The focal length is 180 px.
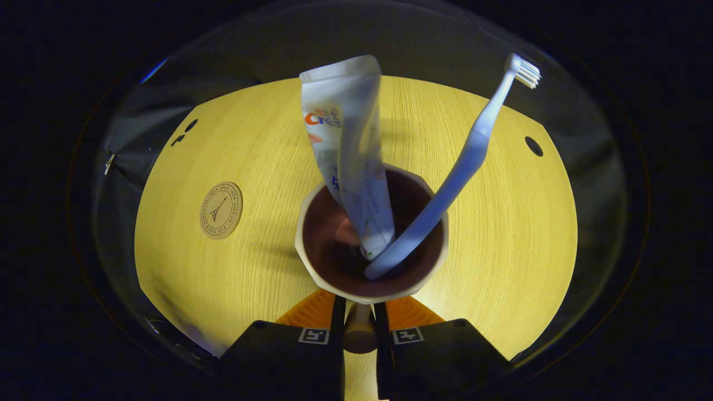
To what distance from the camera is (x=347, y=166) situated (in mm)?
70

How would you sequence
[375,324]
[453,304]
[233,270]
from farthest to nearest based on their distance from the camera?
[233,270]
[453,304]
[375,324]

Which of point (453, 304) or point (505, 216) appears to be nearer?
point (453, 304)

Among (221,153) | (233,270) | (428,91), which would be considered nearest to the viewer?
(233,270)

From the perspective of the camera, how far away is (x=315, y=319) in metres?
0.078

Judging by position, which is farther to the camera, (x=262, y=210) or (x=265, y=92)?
(x=265, y=92)

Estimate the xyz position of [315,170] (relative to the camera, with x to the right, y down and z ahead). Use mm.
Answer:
(-50, -49, 212)

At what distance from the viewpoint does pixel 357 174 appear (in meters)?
0.073

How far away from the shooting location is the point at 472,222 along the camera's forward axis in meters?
0.179

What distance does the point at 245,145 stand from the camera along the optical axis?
23.5 centimetres

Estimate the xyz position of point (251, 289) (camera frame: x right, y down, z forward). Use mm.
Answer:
(-126, 115, 164)

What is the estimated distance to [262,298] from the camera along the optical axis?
16.1 cm

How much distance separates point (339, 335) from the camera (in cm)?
6.3

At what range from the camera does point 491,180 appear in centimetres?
19.6

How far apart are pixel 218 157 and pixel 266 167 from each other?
0.413 feet

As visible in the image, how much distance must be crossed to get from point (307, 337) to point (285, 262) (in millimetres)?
130

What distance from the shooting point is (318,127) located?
0.238 ft

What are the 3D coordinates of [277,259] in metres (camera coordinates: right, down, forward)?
(-0.088, 0.069, 0.177)

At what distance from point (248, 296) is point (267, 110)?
34.7 cm

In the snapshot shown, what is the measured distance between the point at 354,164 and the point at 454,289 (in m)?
0.186

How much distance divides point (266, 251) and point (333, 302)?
12.0cm

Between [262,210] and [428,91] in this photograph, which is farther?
[428,91]

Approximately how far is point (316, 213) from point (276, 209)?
0.128 meters
